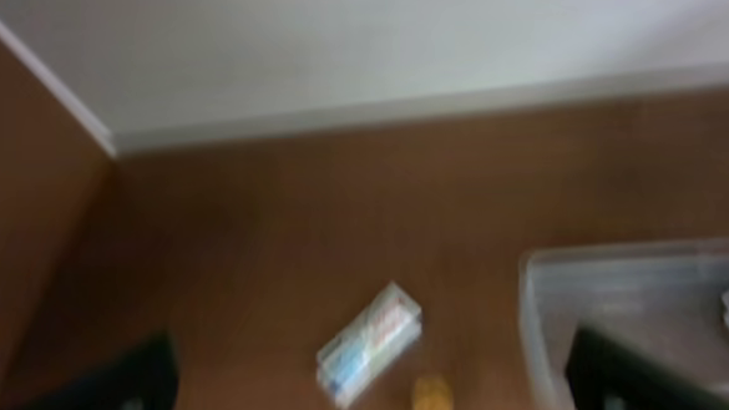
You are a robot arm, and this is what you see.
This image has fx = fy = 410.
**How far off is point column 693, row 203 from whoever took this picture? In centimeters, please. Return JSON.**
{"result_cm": 51.1}

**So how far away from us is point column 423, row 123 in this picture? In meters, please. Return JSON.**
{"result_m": 0.673}

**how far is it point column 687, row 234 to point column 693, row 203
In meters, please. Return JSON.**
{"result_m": 0.053}

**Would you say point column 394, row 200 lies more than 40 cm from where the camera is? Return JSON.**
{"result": true}

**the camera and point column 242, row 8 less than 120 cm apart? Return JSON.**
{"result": true}

